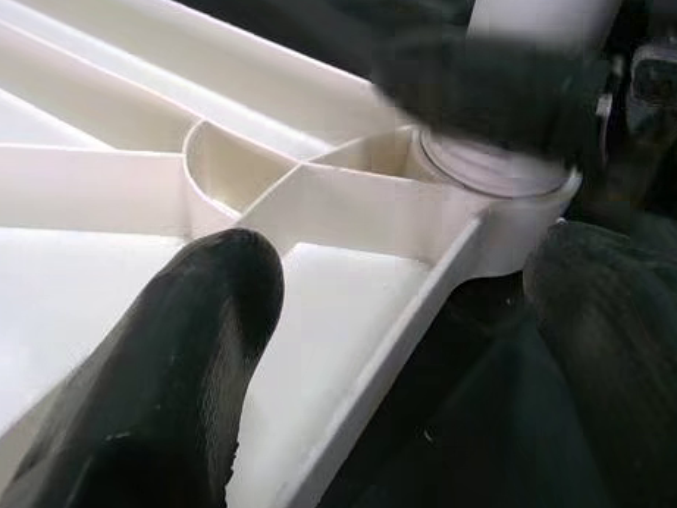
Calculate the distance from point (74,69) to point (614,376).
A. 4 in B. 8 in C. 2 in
B
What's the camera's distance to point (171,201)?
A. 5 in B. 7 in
B
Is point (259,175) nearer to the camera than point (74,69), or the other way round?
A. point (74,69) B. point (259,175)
B
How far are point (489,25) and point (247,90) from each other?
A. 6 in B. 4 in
B
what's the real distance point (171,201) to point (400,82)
3 in.
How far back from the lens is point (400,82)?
6 in.
